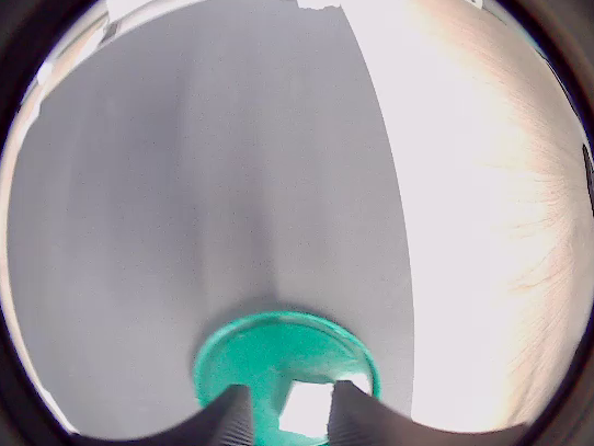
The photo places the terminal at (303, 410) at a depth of 12 cm.
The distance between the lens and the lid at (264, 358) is 12 cm.
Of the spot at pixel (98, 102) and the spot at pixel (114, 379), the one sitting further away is the spot at pixel (98, 102).
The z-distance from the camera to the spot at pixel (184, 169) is 14 cm.
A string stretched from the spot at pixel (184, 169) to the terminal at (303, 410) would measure 13 cm.
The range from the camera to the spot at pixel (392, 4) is 16 cm.
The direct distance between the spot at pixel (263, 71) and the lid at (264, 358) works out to 14 cm.
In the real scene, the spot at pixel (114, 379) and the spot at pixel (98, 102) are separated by 18 cm, point to point.
